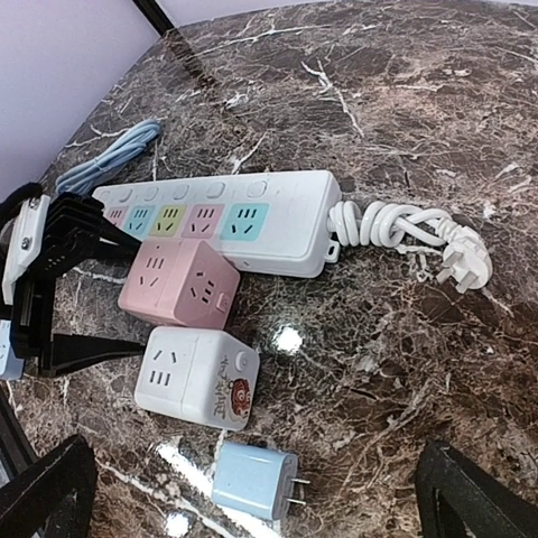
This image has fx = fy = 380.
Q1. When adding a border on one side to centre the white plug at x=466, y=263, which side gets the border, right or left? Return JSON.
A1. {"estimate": "right"}

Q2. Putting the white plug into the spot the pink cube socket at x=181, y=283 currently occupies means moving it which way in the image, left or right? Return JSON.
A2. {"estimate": "left"}

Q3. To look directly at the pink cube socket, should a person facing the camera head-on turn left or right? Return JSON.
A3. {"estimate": "right"}

